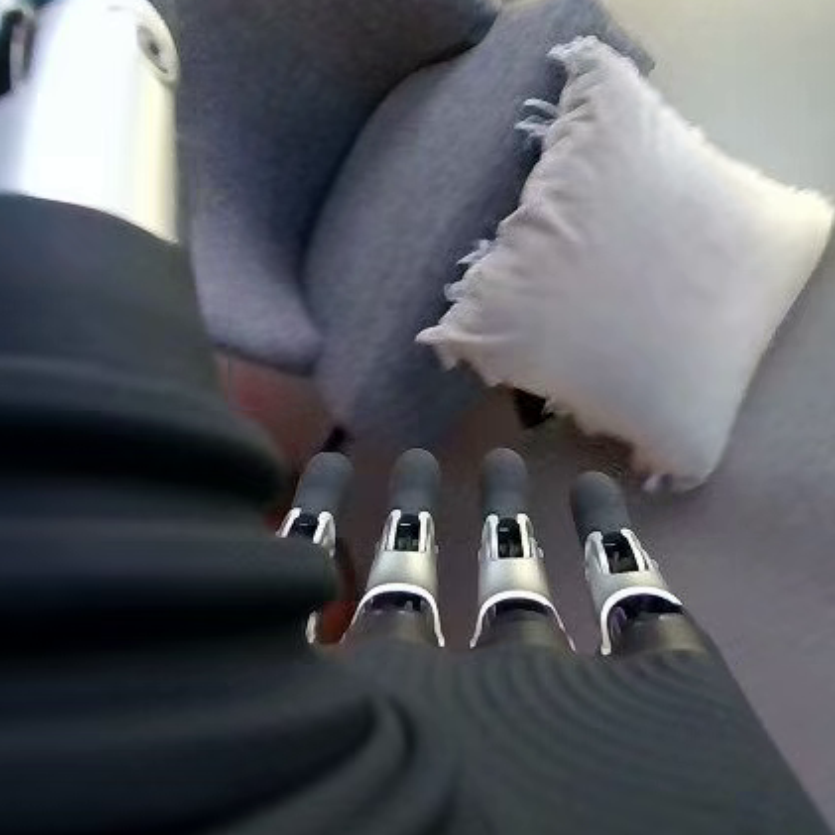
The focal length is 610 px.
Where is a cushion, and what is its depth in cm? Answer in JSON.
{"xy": [629, 298], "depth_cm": 68.9}
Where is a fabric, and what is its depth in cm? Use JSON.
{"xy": [431, 179], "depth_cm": 83.0}
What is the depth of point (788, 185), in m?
0.86
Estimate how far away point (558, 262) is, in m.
0.68
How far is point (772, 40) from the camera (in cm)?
98.5
